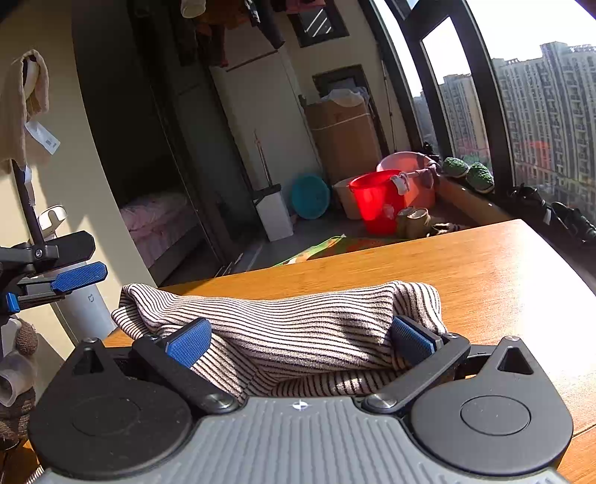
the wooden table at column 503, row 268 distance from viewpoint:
0.7 feet
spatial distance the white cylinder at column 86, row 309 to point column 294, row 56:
8.0 feet
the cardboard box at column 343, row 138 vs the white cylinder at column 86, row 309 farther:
the cardboard box
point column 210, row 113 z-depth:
6.6 feet
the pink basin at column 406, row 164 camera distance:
6.3 feet
